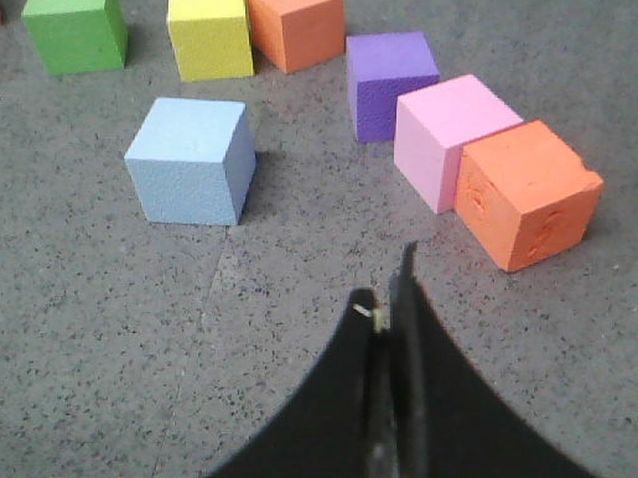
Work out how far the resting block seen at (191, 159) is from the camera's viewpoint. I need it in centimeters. Approximately 36.6 cm.
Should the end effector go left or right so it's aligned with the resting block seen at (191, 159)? Left.
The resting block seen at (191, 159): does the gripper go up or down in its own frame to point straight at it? Down.
